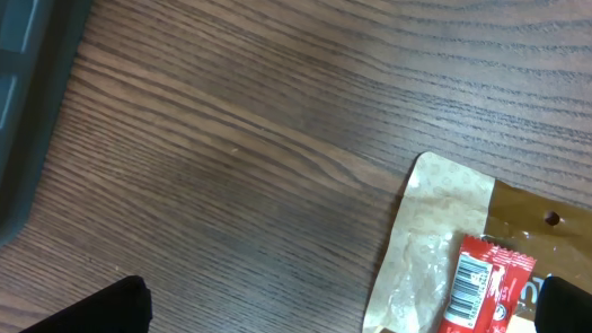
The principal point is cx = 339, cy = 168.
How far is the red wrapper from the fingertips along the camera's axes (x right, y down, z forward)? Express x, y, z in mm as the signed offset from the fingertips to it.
(73, 14, 76)

